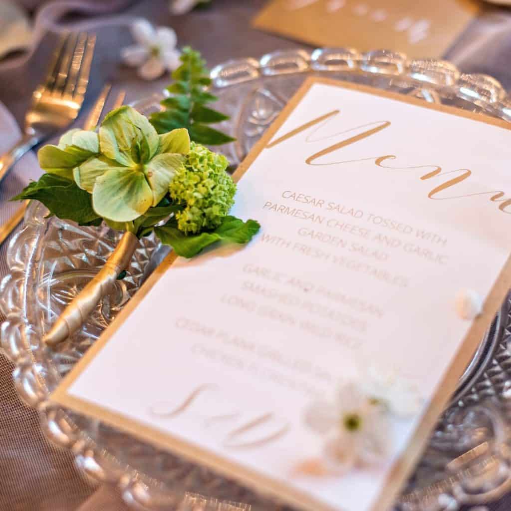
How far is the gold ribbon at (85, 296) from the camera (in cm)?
53.1
